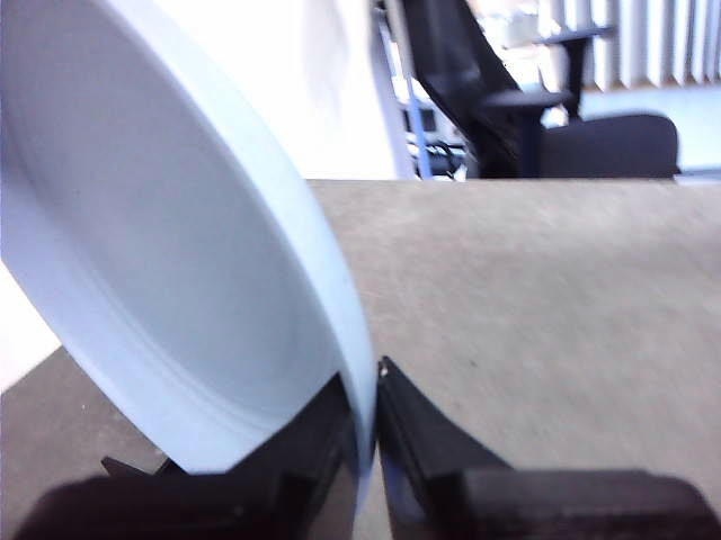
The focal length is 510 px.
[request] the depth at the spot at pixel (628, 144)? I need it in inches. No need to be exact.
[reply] 52
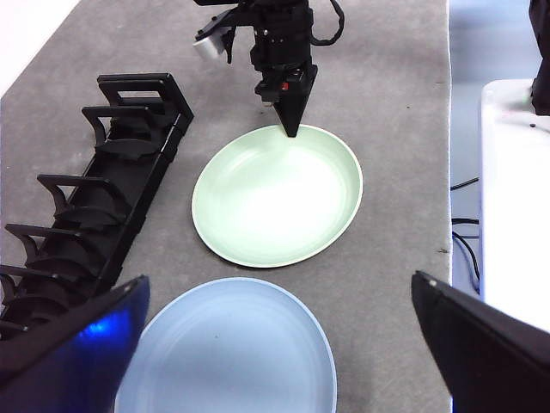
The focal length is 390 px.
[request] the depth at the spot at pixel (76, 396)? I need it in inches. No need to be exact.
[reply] 3
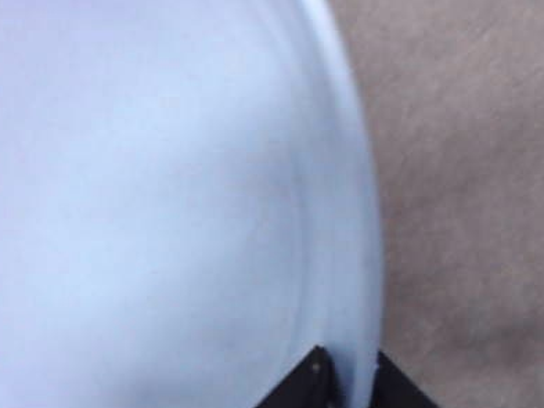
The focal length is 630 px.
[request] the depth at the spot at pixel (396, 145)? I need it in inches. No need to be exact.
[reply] 12
